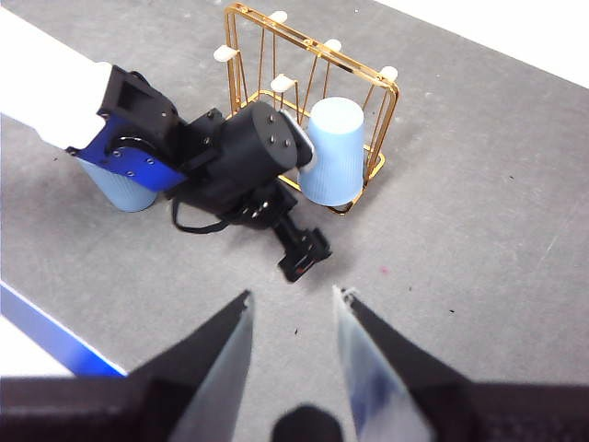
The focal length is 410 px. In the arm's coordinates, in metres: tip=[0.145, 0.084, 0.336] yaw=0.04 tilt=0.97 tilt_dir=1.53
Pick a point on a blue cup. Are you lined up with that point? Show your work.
Blue cup: pixel (332, 180)
Spot straight below the gripper: (259, 436)
Gap right in the image ≈ 0.064 m
Gap up in the image ≈ 0.246 m
Image right, in the arm's axes = (cos(yaw), sin(yaw)) = (cos(0.04), sin(0.04)) = (0.999, 0.040)
Image up, in the arm's axes = (-sin(yaw), cos(yaw)) = (-0.040, 0.999)
Move = gap right × image right + gap up × image up = 0.064 × (0.999, 0.040) + 0.246 × (-0.040, 0.999) = (0.054, 0.248) m
New position = tip + move = (0.145, 0.084) + (0.054, 0.248) = (0.199, 0.332) m
Distance to move = √(0.054² + 0.248²) = 0.254 m
Lined up (within 0.02 m)? 0.254 ≥ 0.02, so no
